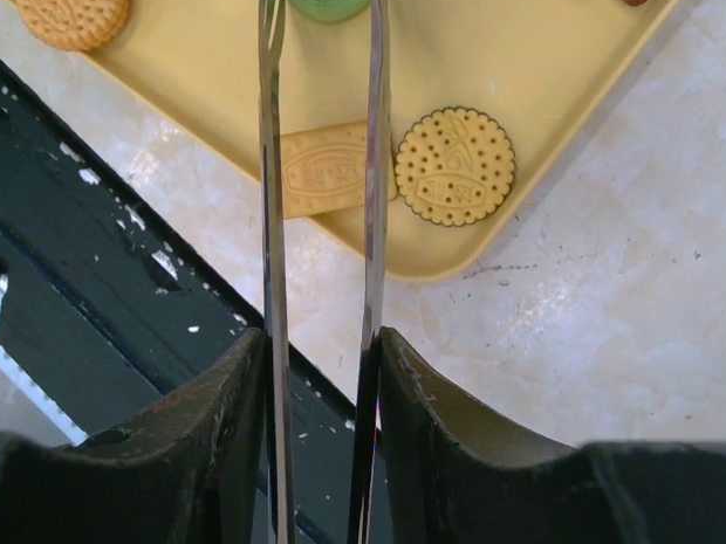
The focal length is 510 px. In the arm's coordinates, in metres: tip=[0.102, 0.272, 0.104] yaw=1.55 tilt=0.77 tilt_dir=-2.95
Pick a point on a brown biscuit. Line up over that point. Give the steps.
Brown biscuit: at (73, 12)
Spot straight below the gripper: (368, 287)
Error right in the picture ≈ -0.131 m
Error up in the picture ≈ 0.125 m
Picture right, in the arm's axes = (cos(yaw), sin(yaw)) = (cos(1.55), sin(1.55)) = (0.021, 1.000)
Picture up, in the arm's axes = (-sin(yaw), cos(yaw)) = (-1.000, 0.021)
Move = error right * picture right + error up * picture up = -0.131 * (0.021, 1.000) + 0.125 * (-1.000, 0.021) = (-0.128, -0.128) m
Goal = tip + move = (0.102, 0.272) + (-0.128, -0.128) = (-0.026, 0.144) m
Length of the move = sqrt((-0.128)^2 + (-0.128)^2) = 0.181 m
Already lined up (within 0.02 m)? 0.181 >= 0.02, so no
